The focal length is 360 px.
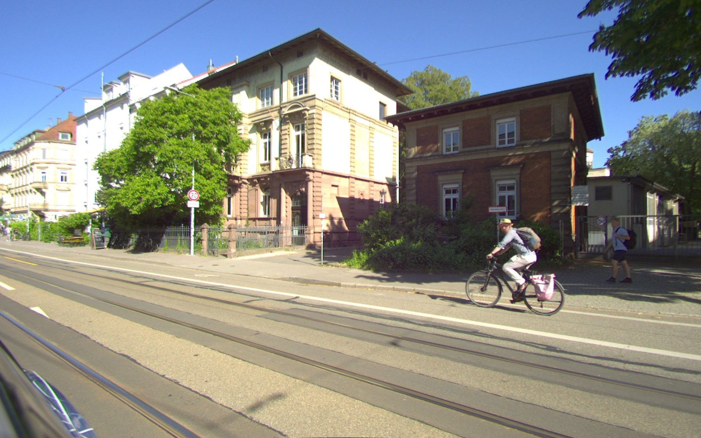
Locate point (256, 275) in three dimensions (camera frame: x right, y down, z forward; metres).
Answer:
(-3.32, 2.10, 13.58)

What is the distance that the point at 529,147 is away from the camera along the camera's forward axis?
16013 mm

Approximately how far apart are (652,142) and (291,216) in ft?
175

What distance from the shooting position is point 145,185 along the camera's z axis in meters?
19.2

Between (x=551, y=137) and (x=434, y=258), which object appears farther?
(x=551, y=137)

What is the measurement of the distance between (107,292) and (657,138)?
63.7 metres

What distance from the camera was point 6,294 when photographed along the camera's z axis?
342 inches

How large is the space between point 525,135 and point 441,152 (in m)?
3.96

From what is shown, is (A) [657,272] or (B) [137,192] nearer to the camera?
(A) [657,272]

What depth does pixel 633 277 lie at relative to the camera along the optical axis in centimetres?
1007

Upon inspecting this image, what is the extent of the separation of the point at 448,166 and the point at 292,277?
1005 centimetres

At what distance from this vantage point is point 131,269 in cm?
1615

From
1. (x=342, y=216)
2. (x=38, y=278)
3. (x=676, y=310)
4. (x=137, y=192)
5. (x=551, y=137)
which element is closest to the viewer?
(x=676, y=310)

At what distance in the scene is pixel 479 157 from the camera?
1730cm

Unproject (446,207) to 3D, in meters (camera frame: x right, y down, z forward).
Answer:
(5.17, -0.50, 18.59)

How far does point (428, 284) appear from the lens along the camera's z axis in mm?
10819

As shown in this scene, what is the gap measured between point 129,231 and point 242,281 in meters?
17.1

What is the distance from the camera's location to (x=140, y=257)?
21.4 m

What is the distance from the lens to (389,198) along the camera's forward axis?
30132mm

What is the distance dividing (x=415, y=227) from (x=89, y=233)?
89.5 ft

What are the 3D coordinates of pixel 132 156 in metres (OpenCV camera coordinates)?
(-11.50, -3.25, 19.71)

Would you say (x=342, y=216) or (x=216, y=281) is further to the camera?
(x=342, y=216)

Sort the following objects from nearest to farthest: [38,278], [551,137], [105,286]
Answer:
1. [105,286]
2. [38,278]
3. [551,137]
